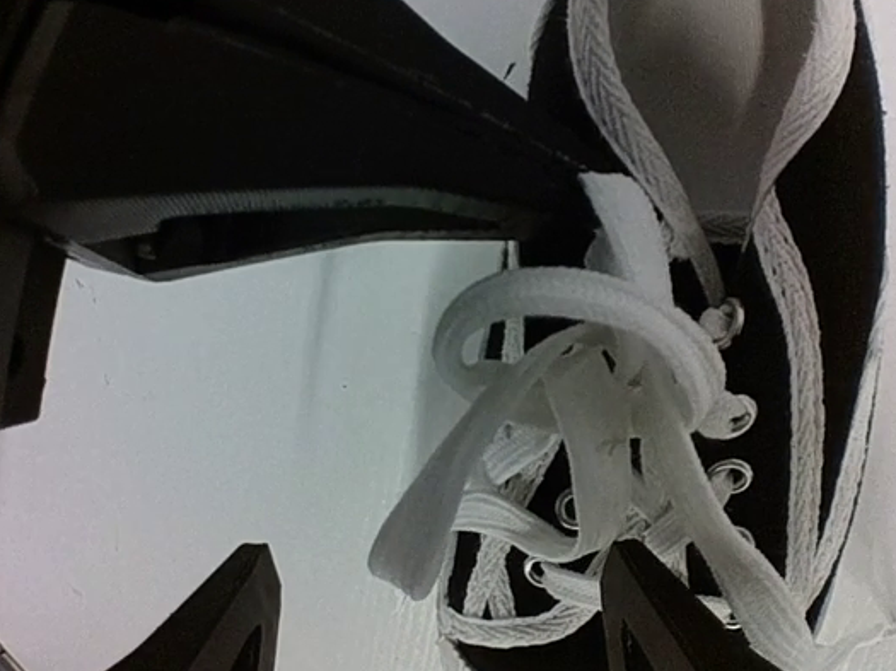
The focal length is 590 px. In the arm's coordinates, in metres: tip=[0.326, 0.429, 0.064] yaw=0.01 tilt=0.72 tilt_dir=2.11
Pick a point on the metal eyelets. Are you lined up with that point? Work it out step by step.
Metal eyelets: at (741, 415)
Going straight down, the gripper lands at: (478, 544)
Offset right in the picture ≈ 0.050 m
Offset up in the picture ≈ 0.027 m
Picture right, in the arm's axes = (cos(yaw), sin(yaw)) = (cos(0.01), sin(0.01)) = (1.000, 0.010)
Picture up, in the arm's axes = (-sin(yaw), cos(yaw)) = (-0.010, 1.000)
Move = offset right × picture right + offset up × picture up = 0.050 × (1.000, 0.010) + 0.027 × (-0.010, 1.000) = (0.050, 0.028) m
New position = tip + move = (0.326, 0.429) + (0.050, 0.028) = (0.376, 0.457) m
Distance to move = √(0.050² + 0.028²) = 0.057 m
Lined up (within 0.02 m)? 0.057 ≥ 0.02, so no
